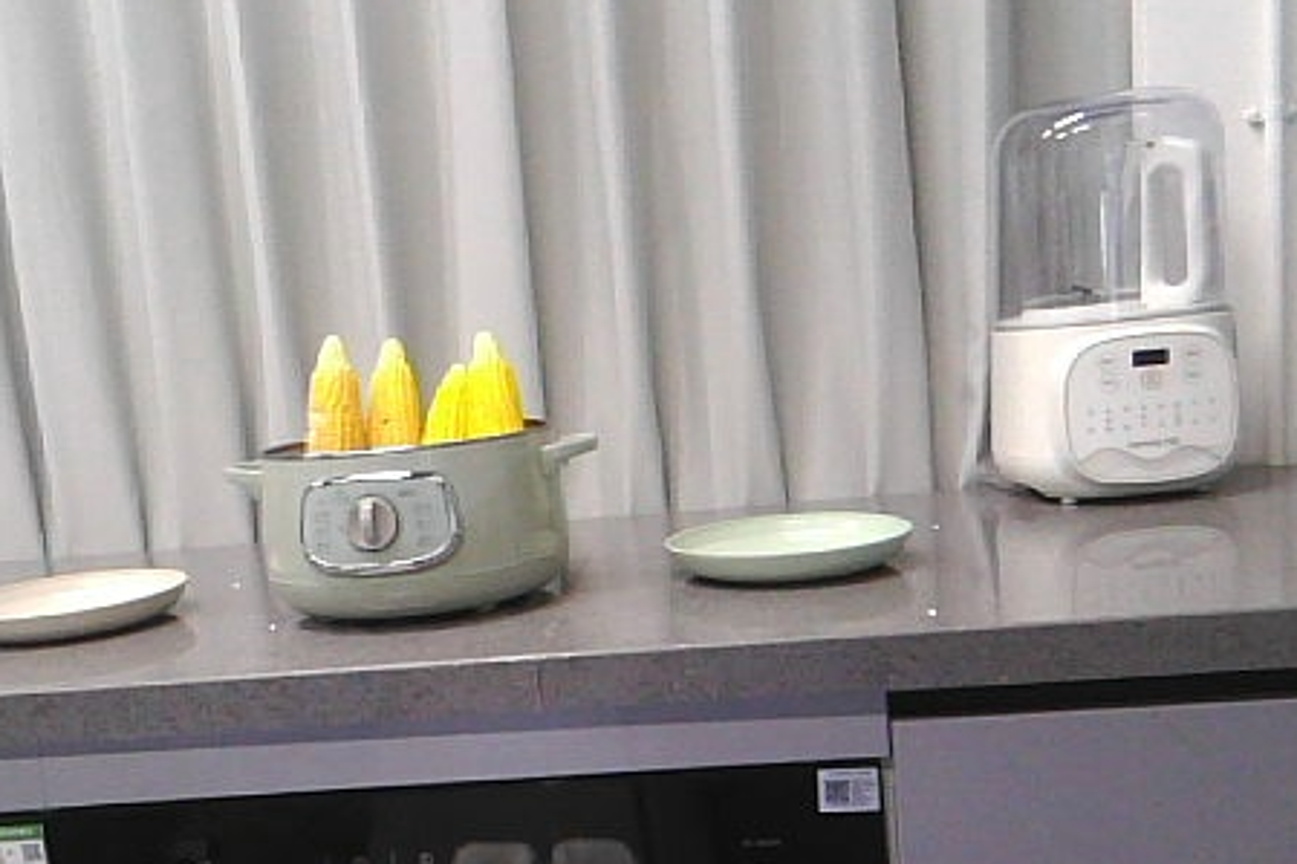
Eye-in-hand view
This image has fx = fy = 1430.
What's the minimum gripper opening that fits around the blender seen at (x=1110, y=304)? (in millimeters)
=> Probably around 220 millimeters.
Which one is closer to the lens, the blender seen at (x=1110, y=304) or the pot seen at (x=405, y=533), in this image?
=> The pot, it seems.
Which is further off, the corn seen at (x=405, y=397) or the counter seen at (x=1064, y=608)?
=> The corn lies farther out.
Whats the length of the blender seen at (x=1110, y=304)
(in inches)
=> Probably 14.2 inches.
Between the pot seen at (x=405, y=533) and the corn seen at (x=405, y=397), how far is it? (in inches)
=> About 8.7 inches, straight-line.
